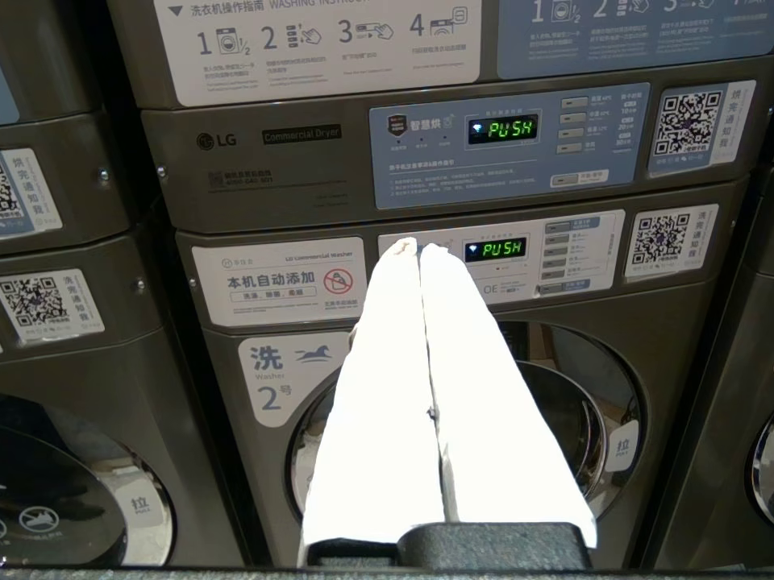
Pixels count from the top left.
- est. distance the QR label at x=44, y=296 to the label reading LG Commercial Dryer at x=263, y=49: 0.37 metres.
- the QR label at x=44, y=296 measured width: 0.10 metres.
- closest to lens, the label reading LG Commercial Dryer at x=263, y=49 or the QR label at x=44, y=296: The label reading LG Commercial Dryer.
